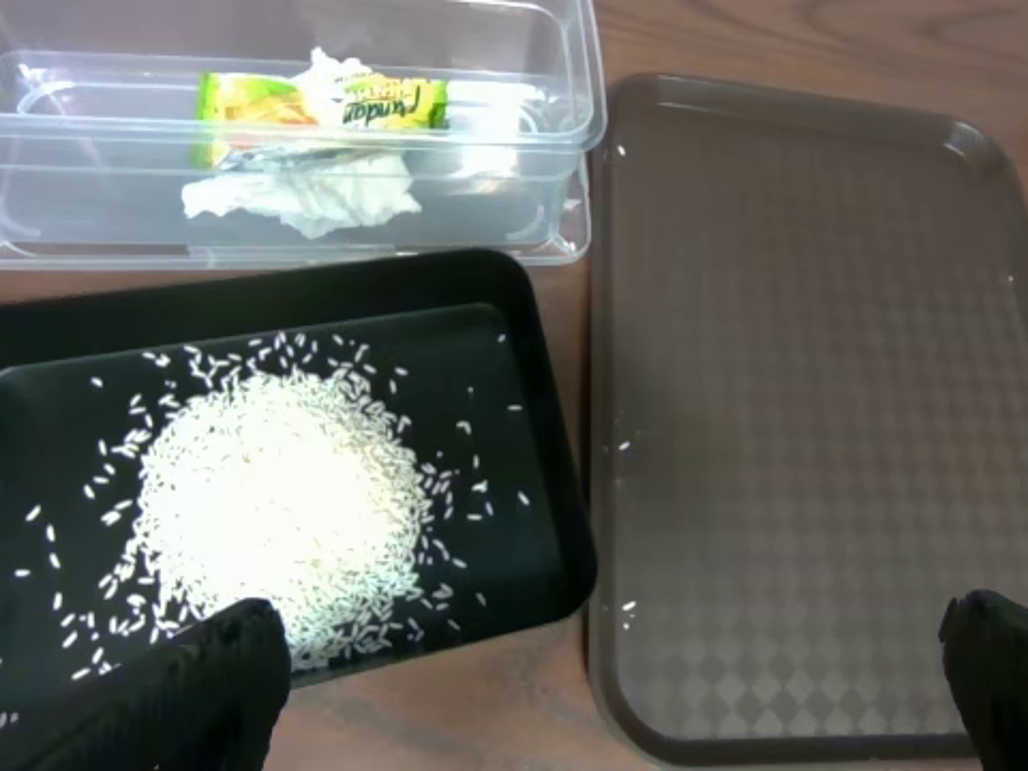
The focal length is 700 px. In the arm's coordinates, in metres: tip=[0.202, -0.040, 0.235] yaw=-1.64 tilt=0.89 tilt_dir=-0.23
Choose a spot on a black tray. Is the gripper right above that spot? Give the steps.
Black tray: at (18, 414)
Spot straight below the gripper: (502, 677)
Gap right in the image ≈ -0.232 m
Gap up in the image ≈ 0.109 m
Image right, in the arm's axes = (cos(yaw), sin(yaw)) = (cos(-1.64), sin(-1.64)) = (-0.069, -0.998)
Image up, in the arm's axes = (-sin(yaw), cos(yaw)) = (0.998, -0.069)
Move = gap right × image right + gap up × image up = -0.232 × (-0.069, -0.998) + 0.109 × (0.998, -0.069) = (0.125, 0.224) m
New position = tip + move = (0.202, -0.040) + (0.125, 0.224) = (0.327, 0.184) m
Length of the move = √(0.125² + 0.224²) = 0.257 m
Lined up (within 0.02 m)? 0.257 ≥ 0.02, so no
